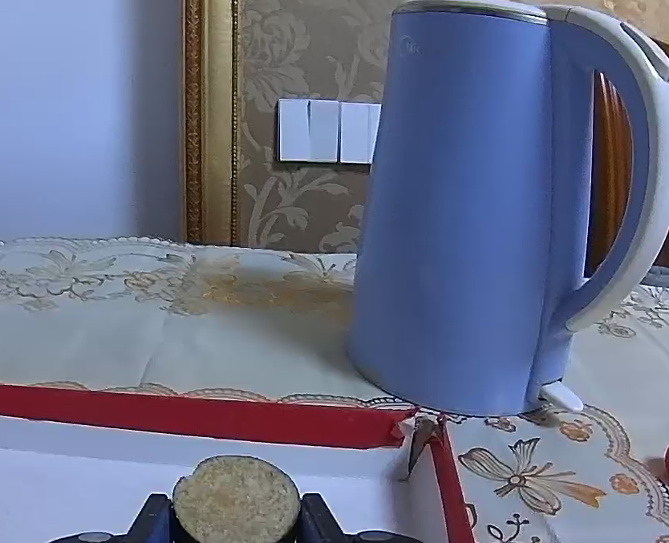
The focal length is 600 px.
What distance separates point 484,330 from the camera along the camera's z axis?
32.0 cm

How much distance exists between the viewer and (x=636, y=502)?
26.2 centimetres

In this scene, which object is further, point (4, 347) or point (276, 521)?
point (4, 347)

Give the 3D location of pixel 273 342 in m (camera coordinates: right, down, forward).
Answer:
(-0.041, 0.047, 0.401)

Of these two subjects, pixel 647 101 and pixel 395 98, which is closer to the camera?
pixel 647 101

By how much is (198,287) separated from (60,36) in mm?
561

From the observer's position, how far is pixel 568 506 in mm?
257

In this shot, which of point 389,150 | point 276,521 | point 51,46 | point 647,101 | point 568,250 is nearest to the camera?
point 276,521

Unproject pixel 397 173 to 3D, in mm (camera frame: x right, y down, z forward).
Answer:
(36, -55, 334)

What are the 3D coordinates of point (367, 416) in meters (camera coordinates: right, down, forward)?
(0.015, 0.063, 0.260)

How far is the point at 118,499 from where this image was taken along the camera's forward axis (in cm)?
23.1

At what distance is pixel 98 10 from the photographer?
789 millimetres

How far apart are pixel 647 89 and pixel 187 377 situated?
0.973 feet

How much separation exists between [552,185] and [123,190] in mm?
728

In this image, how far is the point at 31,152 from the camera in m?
0.823

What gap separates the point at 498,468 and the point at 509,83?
19.4 cm

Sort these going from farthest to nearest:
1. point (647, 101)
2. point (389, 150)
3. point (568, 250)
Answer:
point (389, 150)
point (568, 250)
point (647, 101)

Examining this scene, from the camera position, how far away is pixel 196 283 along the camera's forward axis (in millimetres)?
492

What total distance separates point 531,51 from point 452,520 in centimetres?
22.6

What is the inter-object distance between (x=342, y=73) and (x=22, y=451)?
0.701 metres

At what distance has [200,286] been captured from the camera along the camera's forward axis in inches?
19.17

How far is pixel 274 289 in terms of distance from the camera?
0.490 metres

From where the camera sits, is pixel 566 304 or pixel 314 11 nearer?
pixel 566 304
